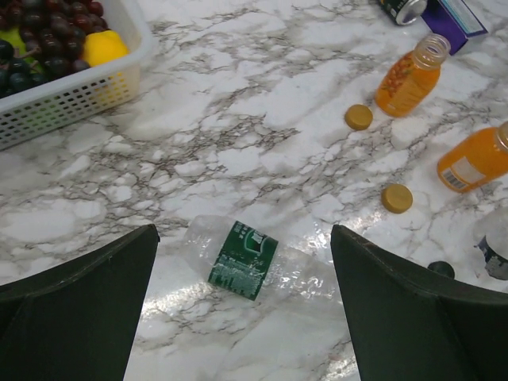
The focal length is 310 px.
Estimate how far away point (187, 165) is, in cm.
41.4
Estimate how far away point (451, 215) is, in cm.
42.4
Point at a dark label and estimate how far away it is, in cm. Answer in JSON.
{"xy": [239, 271], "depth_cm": 31.8}
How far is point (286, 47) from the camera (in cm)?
51.0
